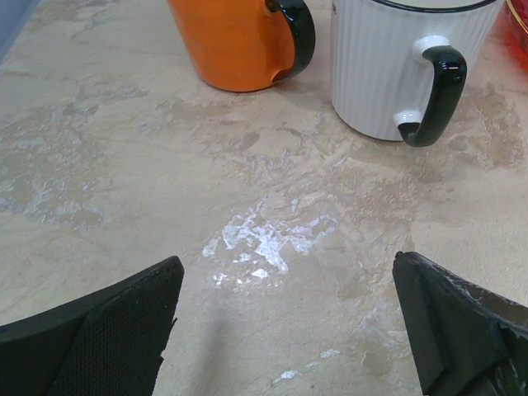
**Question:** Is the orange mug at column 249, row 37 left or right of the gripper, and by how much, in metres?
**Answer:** left by 0.030 metres

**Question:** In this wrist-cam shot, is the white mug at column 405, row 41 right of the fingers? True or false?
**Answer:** true

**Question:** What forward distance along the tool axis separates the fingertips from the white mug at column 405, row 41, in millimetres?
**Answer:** 85 millimetres

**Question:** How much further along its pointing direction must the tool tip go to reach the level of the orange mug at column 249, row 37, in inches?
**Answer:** 5.4 inches

